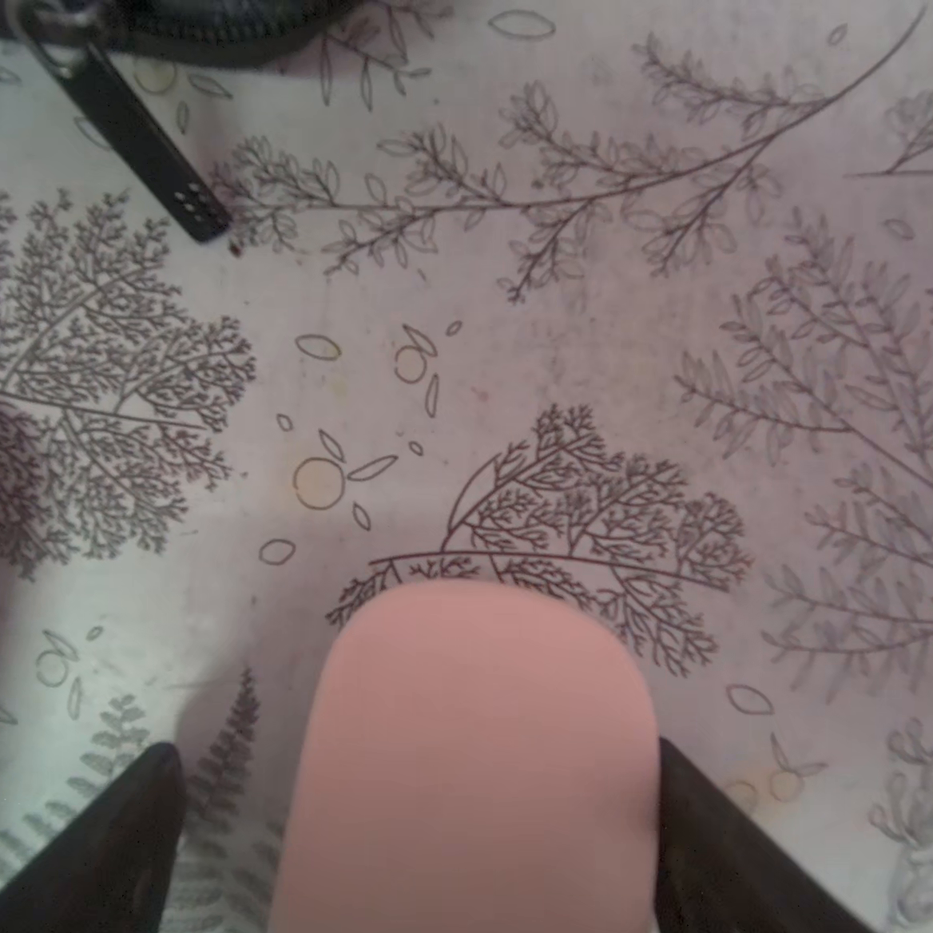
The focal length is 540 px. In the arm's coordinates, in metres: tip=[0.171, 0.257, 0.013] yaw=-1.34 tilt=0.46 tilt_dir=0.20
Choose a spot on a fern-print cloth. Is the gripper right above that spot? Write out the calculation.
Fern-print cloth: pixel (680, 314)
Where the gripper would land: (410, 767)
Error right in the image ≈ 0.048 m
Error up in the image ≈ 0.079 m
Image right, in the arm's axes = (cos(yaw), sin(yaw)) = (cos(-1.34), sin(-1.34)) = (0.229, -0.973)
Image up, in the arm's axes = (-sin(yaw), cos(yaw)) = (0.973, 0.229)
Move = error right × image right + error up × image up = 0.048 × (0.229, -0.973) + 0.079 × (0.973, 0.229) = (0.088, -0.029) m
Goal = tip + move = (0.171, 0.257) + (0.088, -0.029) = (0.259, 0.228) m
Length of the move = √(0.088² + (-0.029)²) = 0.093 m
Lined up (within 0.02 m)? 0.093 ≥ 0.02, so no
